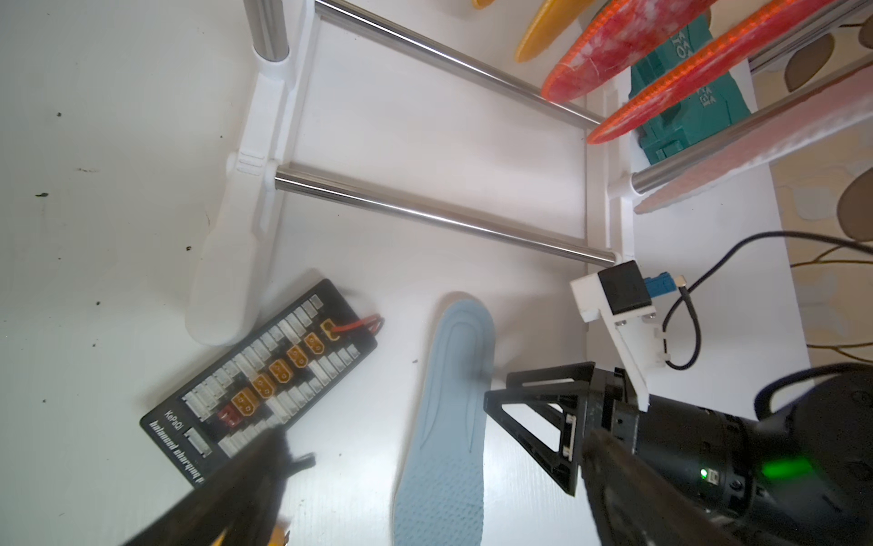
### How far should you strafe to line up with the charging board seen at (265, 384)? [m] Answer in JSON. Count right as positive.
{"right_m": -0.120}

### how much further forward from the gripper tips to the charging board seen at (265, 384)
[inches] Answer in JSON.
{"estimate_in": 3.8}

